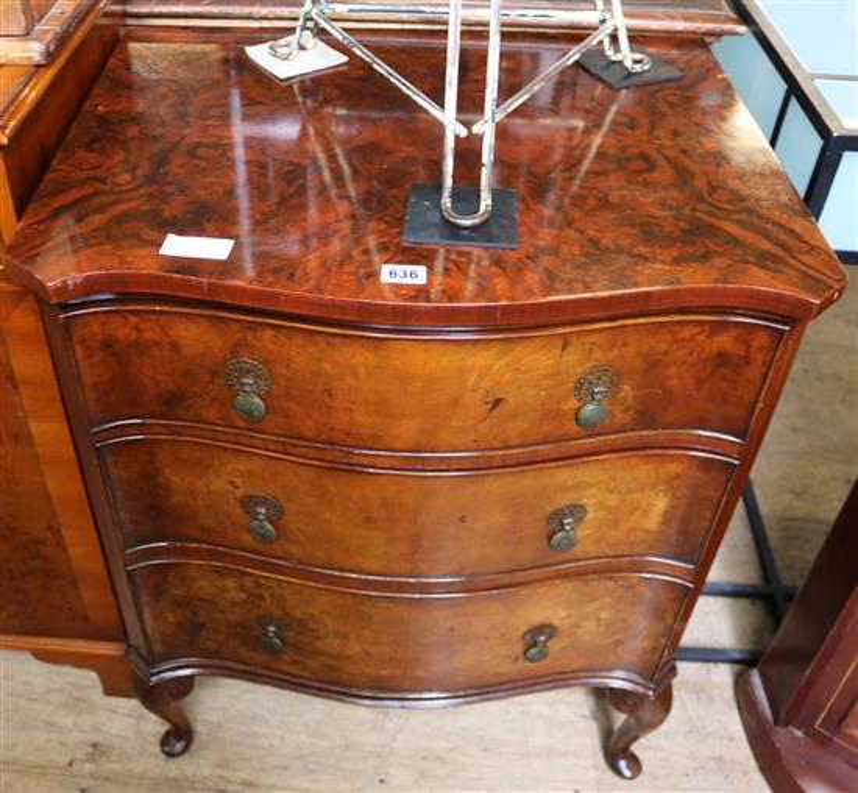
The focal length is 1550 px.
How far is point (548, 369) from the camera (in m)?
1.385
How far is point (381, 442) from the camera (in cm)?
143.2
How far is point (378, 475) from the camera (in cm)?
146.0
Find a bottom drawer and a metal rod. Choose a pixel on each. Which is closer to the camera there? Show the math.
Bottom drawer: pixel (407, 628), depth ~ 161.5 cm
Metal rod: pixel (384, 69), depth ~ 146.1 cm
Compare the depths: 146.1 < 161.5
Answer: metal rod
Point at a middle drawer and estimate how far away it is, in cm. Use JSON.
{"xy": [414, 508], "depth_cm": 149.0}
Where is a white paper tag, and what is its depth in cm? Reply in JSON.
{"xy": [298, 61], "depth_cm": 158.2}
